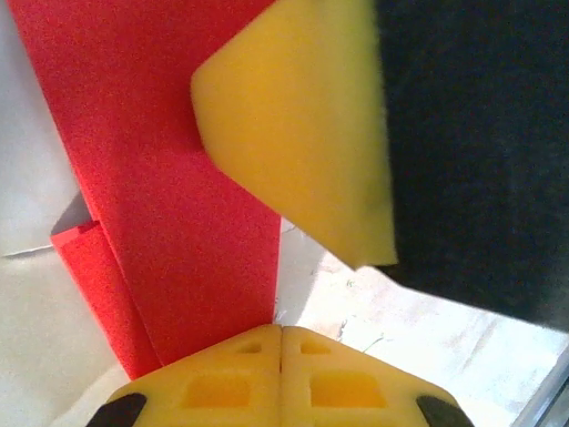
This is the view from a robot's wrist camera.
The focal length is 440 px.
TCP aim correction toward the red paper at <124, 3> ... 2.3 centimetres left; 6.9 centimetres up
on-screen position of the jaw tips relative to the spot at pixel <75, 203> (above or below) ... below
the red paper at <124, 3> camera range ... 6.3 centimetres
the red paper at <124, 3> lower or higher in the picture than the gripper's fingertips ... higher
